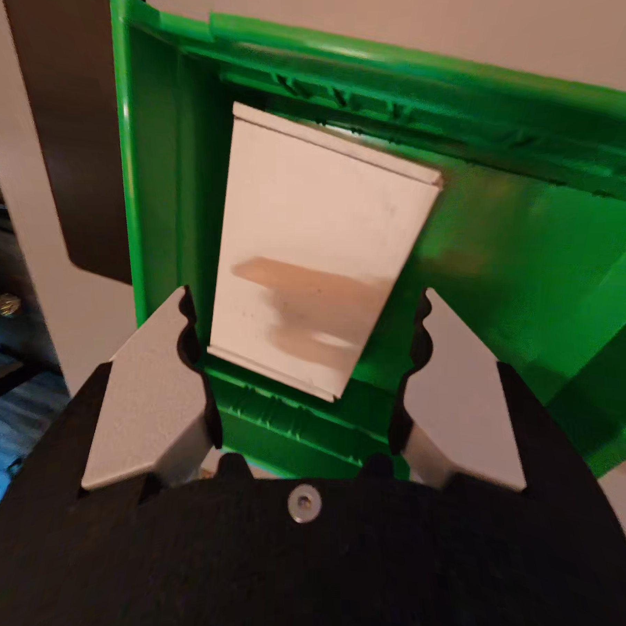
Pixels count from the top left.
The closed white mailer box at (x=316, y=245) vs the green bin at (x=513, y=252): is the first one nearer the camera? Yes.
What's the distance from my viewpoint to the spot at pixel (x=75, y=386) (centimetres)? Approximately 38.8 cm.
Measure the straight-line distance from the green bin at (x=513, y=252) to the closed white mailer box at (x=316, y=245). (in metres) Approximately 0.128 m.
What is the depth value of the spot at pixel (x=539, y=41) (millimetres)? Approximately 138 mm.
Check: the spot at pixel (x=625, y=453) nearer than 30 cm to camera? Yes.
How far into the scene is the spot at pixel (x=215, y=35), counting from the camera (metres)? Approximately 0.088 m.
